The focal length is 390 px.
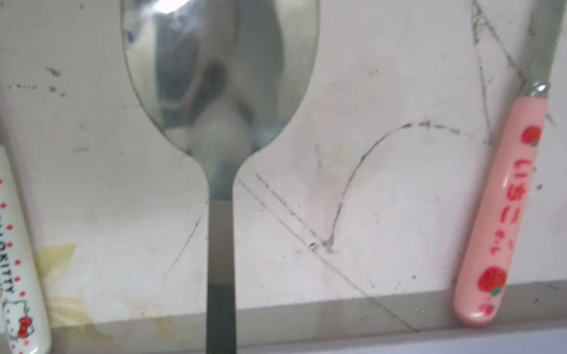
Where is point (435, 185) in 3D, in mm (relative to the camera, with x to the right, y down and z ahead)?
(58, 4, 164)

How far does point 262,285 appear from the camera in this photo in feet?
0.513

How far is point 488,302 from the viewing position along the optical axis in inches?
6.21

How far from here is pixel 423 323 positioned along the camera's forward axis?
168 mm

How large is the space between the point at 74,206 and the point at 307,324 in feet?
0.343

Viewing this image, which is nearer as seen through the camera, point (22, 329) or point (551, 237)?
point (22, 329)

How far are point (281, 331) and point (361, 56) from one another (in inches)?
4.17

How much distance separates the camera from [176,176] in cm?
14.8

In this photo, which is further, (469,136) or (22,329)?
(469,136)

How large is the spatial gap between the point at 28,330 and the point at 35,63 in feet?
0.314

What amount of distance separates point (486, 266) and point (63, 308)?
16.6 cm

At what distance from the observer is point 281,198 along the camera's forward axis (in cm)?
15.5

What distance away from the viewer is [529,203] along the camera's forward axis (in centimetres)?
17.0

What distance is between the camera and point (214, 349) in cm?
9.0

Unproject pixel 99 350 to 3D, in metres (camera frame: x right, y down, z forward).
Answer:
(-0.077, 0.068, 0.148)

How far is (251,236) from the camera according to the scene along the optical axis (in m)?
0.154

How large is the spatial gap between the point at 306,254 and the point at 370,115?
56 mm

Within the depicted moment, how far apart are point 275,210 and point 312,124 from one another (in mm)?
34

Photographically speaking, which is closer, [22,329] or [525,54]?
[22,329]

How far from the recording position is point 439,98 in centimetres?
16.2

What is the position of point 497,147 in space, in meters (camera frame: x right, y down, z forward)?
(0.080, -0.010, 0.167)
